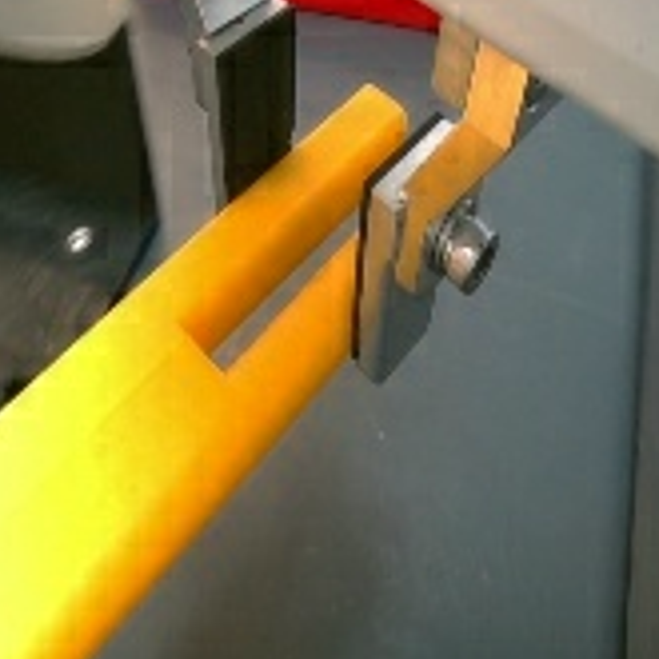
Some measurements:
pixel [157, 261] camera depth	27.4 cm.
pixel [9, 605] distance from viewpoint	10.3 cm.
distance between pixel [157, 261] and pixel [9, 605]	18.1 cm.
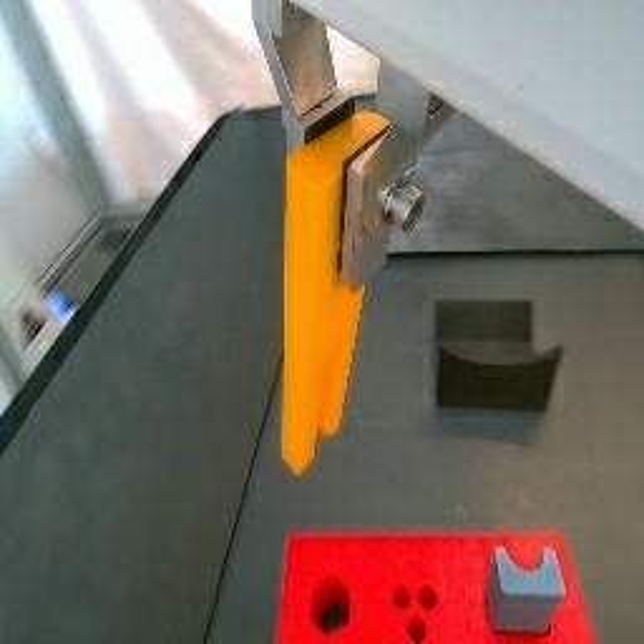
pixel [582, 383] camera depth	45.3 cm.
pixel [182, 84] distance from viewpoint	79.6 cm.
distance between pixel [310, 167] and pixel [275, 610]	34.5 cm.
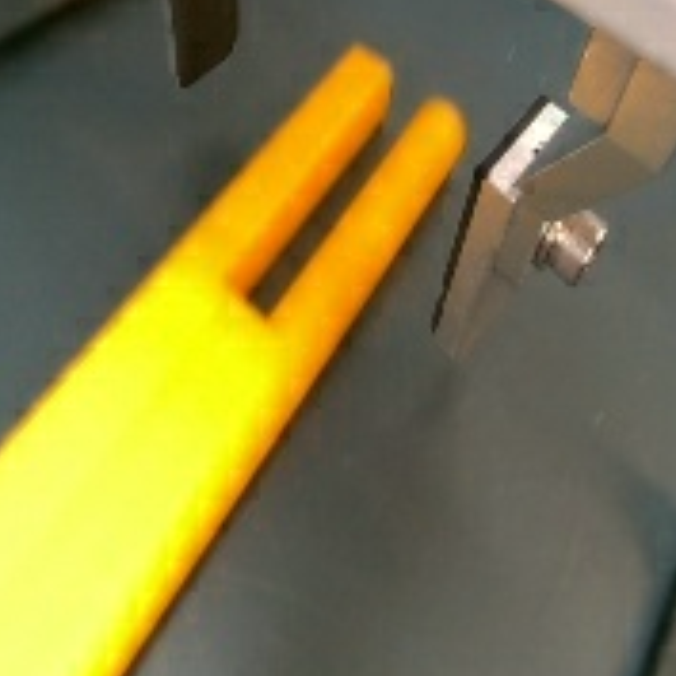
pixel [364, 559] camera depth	12.7 cm.
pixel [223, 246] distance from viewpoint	13.8 cm.
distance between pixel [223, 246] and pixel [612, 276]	10.5 cm.
